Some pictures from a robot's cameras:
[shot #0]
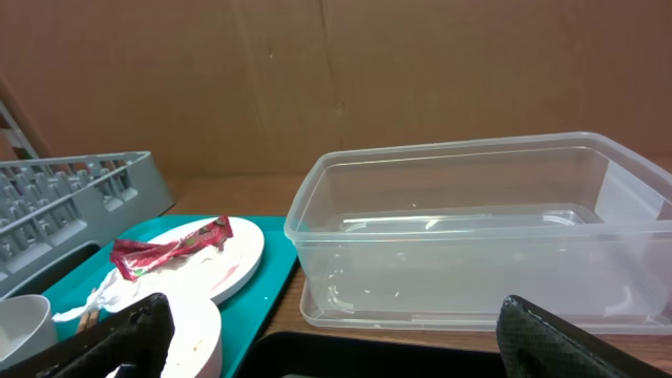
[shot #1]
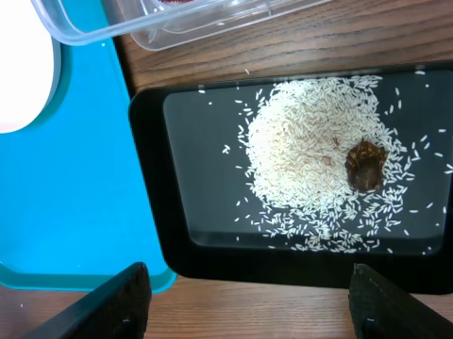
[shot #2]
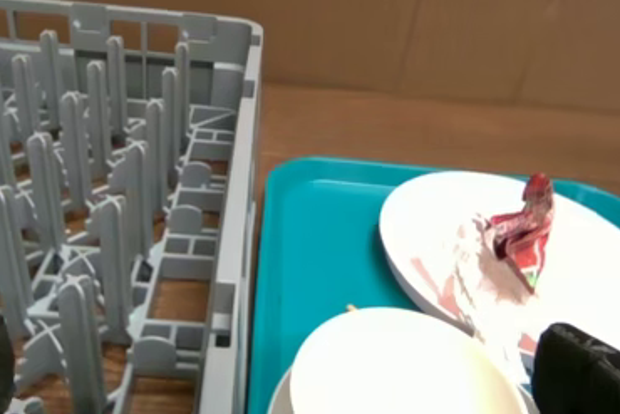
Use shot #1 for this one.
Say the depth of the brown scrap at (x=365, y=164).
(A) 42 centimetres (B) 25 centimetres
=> (B)
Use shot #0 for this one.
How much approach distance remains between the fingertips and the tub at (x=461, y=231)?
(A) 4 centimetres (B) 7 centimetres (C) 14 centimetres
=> (C)
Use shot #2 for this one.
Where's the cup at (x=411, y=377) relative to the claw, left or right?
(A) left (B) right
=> (B)
